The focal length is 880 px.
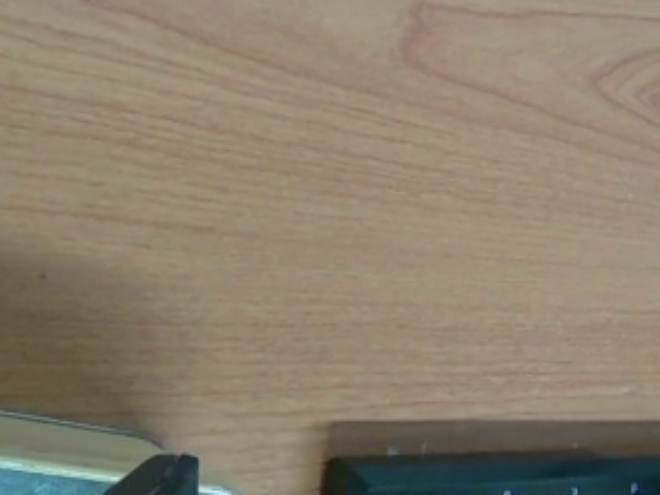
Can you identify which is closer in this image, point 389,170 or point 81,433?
point 81,433

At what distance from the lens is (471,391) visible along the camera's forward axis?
11.99 inches

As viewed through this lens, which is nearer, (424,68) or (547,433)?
(424,68)

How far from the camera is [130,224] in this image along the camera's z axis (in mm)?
247

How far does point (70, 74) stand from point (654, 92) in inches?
9.32

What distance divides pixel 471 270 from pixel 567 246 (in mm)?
48

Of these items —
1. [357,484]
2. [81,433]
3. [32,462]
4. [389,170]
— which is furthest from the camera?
[389,170]

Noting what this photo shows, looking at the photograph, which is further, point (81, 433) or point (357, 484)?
point (357, 484)

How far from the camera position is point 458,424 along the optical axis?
0.30 meters

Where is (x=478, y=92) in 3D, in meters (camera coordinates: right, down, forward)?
(0.053, -0.056, 0.307)

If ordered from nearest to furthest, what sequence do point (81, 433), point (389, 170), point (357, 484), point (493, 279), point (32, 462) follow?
point (32, 462) < point (81, 433) < point (357, 484) < point (389, 170) < point (493, 279)

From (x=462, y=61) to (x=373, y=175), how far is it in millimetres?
56

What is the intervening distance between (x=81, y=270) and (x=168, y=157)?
0.128ft

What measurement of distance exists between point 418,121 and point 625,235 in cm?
11.0

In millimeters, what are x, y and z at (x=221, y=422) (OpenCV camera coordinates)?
(-30, 50, 260)

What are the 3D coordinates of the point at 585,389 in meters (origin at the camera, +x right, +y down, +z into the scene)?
(0.099, 0.055, 0.332)

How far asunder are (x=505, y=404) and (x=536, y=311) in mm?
36

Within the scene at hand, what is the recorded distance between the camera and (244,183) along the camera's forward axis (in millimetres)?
263

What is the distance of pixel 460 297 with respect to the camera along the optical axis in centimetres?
30.2

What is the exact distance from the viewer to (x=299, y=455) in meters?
0.27

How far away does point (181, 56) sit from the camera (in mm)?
253

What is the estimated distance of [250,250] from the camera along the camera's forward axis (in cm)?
26.4

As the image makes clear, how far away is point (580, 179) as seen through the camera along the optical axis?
1.087 ft
